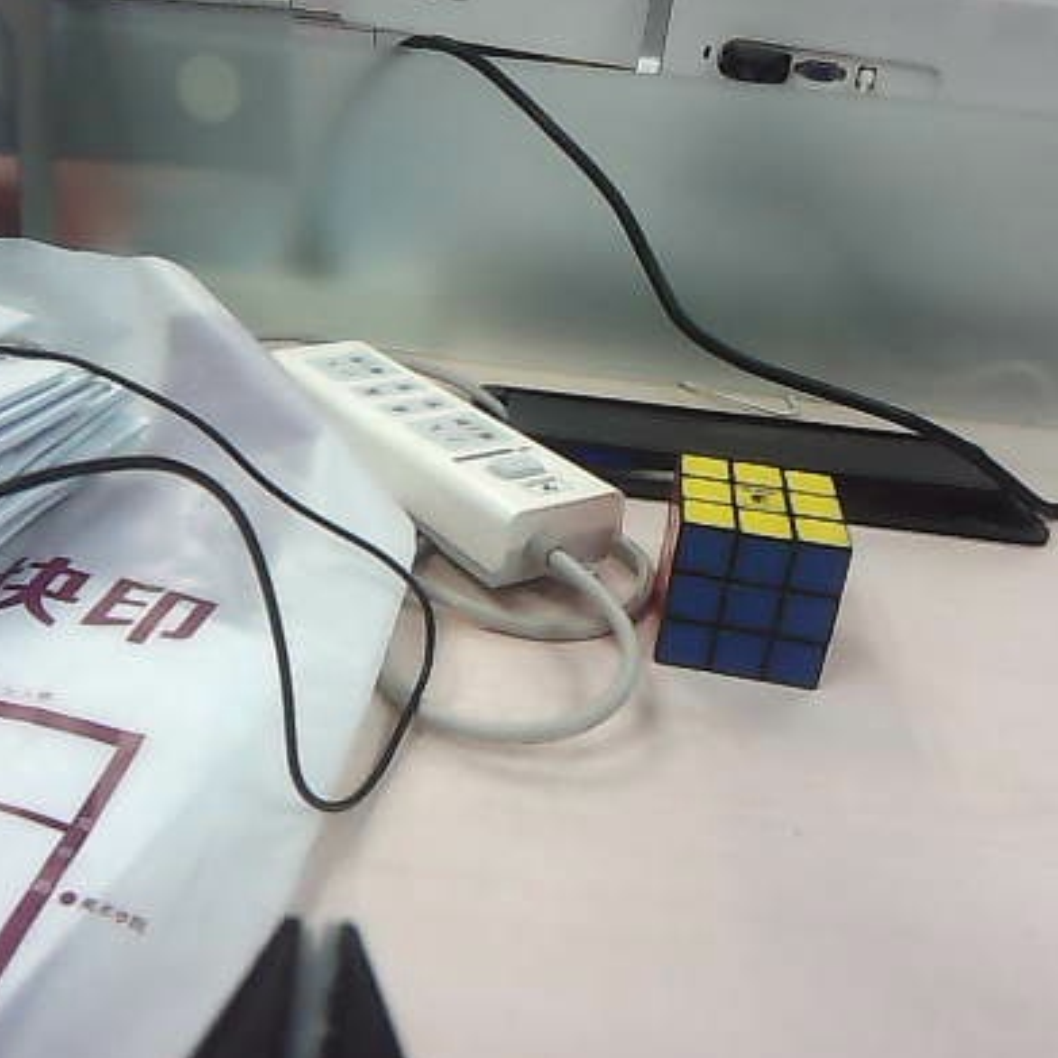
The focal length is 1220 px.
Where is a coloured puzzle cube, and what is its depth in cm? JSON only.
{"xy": [767, 547], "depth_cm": 41.3}
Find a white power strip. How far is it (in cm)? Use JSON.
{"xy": [501, 501], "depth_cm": 44.6}
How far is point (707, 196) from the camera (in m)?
0.647
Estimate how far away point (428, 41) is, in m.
0.623
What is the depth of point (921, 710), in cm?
42.8
